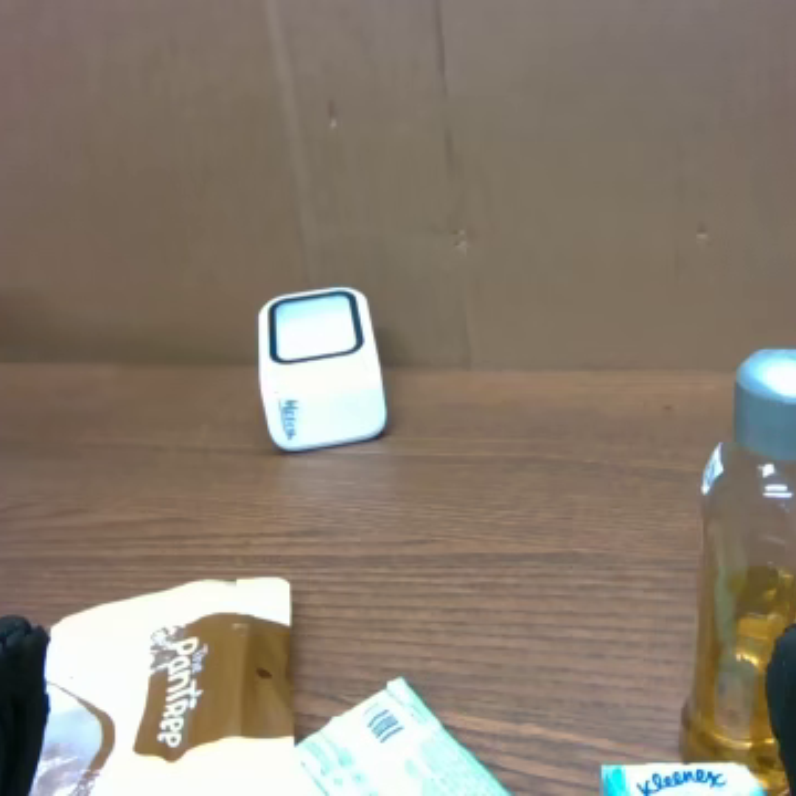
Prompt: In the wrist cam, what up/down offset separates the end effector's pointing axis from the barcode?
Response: Around 16.9 centimeters down, I think.

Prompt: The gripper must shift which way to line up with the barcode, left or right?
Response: Left, judging by the image.

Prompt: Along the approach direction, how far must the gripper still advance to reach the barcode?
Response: That'd be 13.4 centimeters.

